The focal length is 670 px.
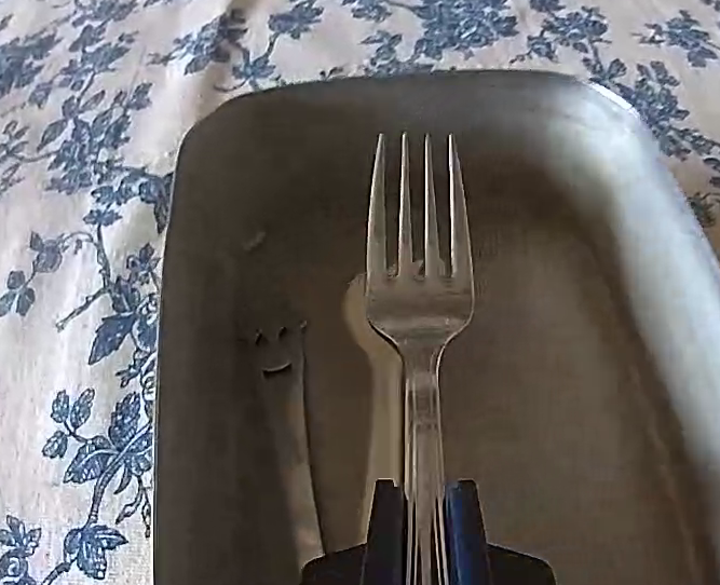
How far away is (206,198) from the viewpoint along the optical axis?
0.17 m

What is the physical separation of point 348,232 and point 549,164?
0.217 ft

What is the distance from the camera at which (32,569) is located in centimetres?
15.2

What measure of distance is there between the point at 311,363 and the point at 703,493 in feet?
0.36

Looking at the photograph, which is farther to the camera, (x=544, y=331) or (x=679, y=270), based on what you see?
(x=544, y=331)

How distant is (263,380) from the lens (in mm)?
181

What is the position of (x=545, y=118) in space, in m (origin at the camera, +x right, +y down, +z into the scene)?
(0.052, -0.051, 0.181)

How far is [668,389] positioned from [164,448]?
0.416 ft

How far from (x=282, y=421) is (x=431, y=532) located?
70 millimetres

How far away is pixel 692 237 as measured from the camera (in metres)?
0.14

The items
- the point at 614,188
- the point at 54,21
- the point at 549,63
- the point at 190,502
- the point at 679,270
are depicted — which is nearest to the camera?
the point at 190,502

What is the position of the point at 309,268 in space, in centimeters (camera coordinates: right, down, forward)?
(-1.6, -0.7, 20.2)

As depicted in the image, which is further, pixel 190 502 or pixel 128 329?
pixel 128 329

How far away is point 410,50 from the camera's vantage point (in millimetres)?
276

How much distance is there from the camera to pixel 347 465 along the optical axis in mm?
166

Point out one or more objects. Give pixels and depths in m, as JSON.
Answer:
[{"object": "metal fork", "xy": [422, 293], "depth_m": 0.160}, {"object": "open grey bin", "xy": [643, 206], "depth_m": 0.165}]

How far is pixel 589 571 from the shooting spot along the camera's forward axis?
5.76 inches

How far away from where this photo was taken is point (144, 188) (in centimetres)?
22.9
